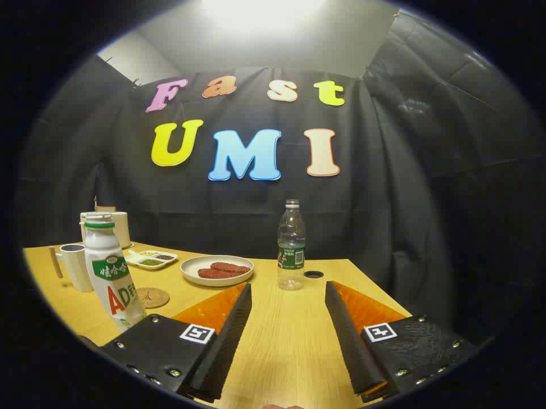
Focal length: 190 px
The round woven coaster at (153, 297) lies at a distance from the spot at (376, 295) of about 439 mm.
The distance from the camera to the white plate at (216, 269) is 464 mm.
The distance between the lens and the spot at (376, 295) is 284 mm.
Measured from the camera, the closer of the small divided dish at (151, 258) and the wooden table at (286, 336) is the wooden table.
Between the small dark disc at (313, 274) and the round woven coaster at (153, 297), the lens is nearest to the round woven coaster.
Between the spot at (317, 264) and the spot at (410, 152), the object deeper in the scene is the spot at (410, 152).
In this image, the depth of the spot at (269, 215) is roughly 801 mm.
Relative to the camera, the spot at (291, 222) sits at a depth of 370 mm.
